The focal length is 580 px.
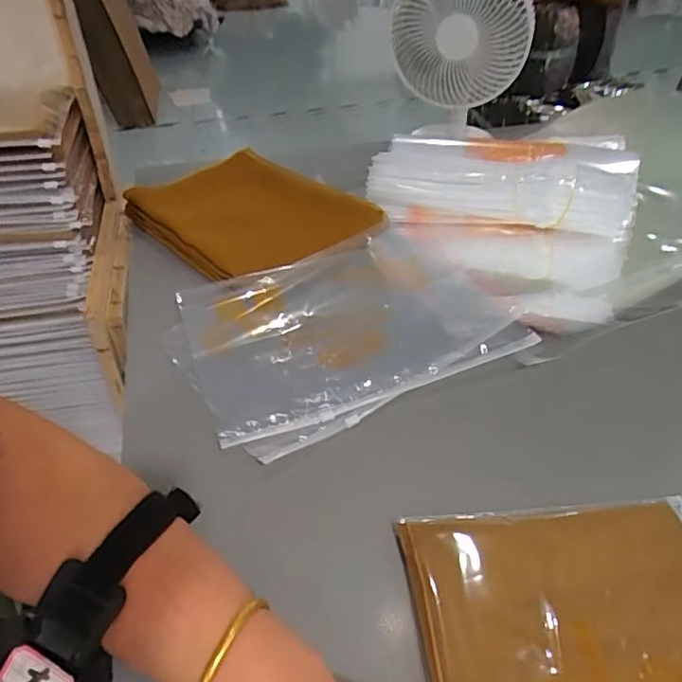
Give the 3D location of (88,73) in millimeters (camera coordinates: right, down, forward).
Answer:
(-293, -311, 674)

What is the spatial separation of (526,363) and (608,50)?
0.997 meters

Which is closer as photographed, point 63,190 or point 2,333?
point 63,190

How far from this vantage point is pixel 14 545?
286 millimetres

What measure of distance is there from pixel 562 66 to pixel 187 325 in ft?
3.167

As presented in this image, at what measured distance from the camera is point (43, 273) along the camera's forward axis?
2.150ft

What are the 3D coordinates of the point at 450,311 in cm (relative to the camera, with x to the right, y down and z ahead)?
(11.0, -3.0, 58.5)

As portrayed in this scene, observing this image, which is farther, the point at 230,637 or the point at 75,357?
the point at 75,357

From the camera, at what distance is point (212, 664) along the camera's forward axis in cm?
27.5

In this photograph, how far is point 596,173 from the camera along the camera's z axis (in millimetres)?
654

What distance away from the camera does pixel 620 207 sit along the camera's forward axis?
0.664 metres

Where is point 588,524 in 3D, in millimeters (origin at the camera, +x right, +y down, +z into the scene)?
(169, 125, 397)

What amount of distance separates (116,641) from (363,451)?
0.746 feet

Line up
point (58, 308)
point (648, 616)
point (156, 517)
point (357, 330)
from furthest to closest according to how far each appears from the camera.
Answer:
point (58, 308), point (357, 330), point (648, 616), point (156, 517)

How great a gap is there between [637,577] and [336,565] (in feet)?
0.669

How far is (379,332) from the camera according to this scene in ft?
1.877

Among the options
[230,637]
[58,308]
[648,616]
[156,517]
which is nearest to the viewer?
[230,637]

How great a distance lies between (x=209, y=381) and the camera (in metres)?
0.524

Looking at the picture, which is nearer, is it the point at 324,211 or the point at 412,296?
the point at 412,296

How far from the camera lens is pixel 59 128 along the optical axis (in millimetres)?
595

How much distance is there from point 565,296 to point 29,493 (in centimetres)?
50.6

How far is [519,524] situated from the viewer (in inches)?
15.71

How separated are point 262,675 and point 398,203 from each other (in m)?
0.551
